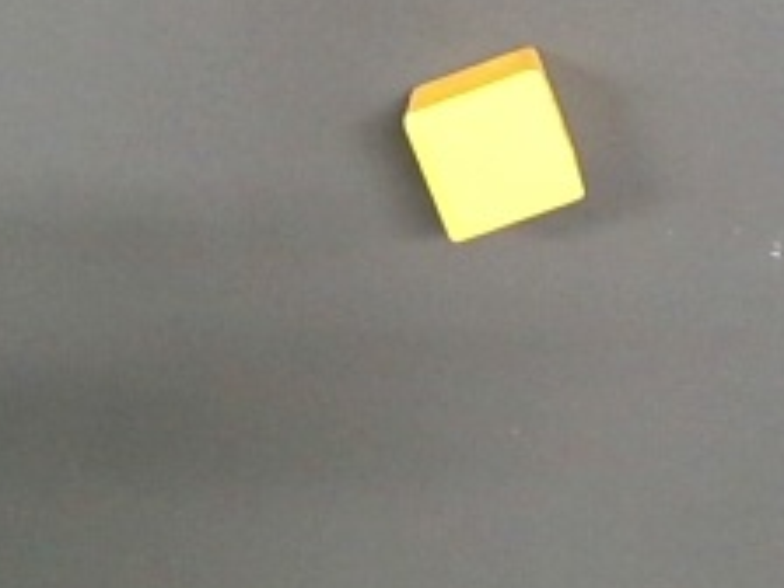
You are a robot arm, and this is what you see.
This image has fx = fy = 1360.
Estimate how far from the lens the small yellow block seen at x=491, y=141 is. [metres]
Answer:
0.472 metres
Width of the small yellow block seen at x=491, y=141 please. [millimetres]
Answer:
51 millimetres
